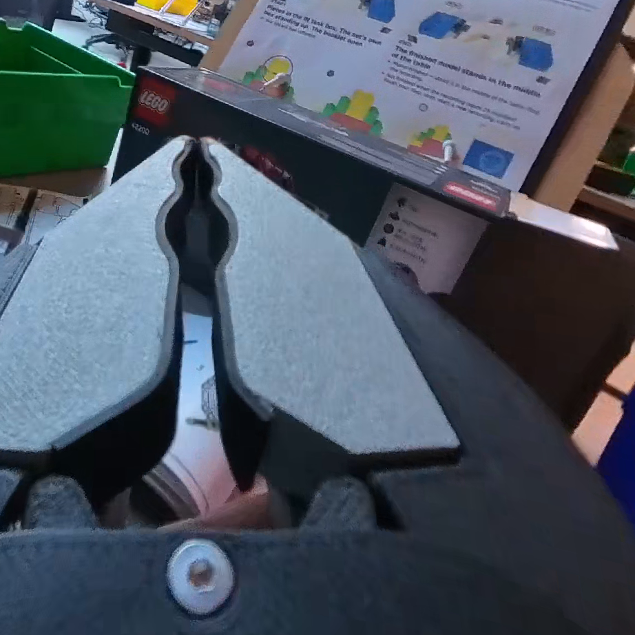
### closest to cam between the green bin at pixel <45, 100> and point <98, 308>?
Point <98, 308>

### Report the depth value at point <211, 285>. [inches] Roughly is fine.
Approx. 16 in

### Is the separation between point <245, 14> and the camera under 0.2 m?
No

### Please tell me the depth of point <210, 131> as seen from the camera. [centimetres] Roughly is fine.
Approx. 36 cm

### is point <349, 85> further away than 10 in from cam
Yes

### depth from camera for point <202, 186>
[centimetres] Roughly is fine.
Approx. 12 cm

